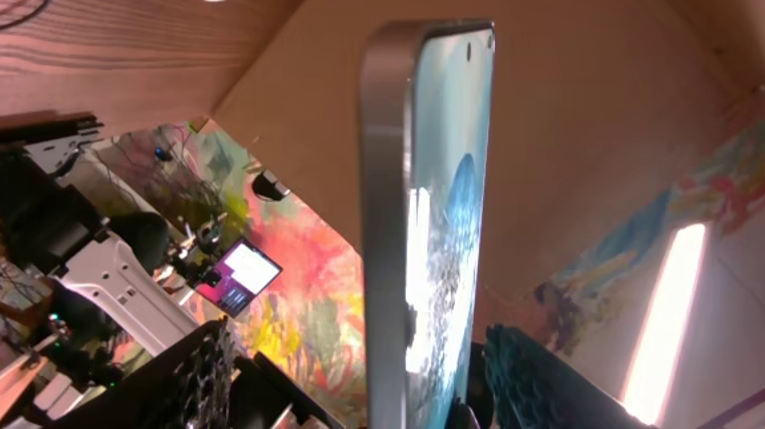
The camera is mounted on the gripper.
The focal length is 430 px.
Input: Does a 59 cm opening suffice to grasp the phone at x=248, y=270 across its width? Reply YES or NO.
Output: YES
